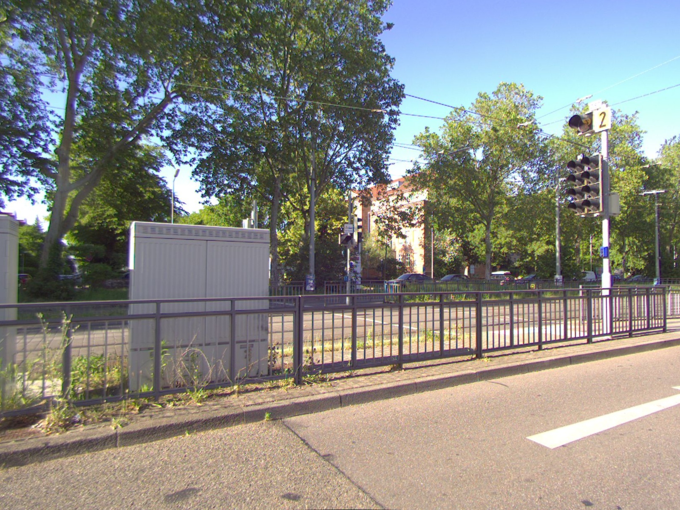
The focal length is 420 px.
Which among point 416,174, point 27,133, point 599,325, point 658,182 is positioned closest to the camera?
point 599,325

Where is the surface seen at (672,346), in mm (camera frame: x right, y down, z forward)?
(6071, 1607, 7447)

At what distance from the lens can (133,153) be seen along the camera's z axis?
125 feet

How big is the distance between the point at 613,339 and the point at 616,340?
0.12 m

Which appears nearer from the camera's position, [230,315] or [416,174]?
[230,315]

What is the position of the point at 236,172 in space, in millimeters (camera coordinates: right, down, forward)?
(-5525, -4282, 22740)

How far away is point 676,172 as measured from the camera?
50.9 m

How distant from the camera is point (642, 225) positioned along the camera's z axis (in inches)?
1889

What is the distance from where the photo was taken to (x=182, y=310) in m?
4.10

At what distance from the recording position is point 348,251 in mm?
27138

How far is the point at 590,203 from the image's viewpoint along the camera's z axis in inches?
312

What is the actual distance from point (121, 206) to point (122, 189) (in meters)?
5.43

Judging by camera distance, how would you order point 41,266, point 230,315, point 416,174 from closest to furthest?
point 230,315
point 41,266
point 416,174

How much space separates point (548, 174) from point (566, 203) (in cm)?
4070

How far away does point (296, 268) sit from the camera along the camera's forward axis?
84.0ft

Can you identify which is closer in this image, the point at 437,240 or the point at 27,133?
the point at 27,133

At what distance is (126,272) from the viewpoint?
4082mm

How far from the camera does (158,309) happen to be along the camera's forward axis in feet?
13.9

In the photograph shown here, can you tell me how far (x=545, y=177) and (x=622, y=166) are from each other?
6.55m

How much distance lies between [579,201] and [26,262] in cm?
8590

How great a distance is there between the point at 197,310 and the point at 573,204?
24.7 ft

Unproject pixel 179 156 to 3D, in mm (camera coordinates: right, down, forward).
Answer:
(-7906, -4690, 20969)

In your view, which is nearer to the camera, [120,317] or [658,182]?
[120,317]
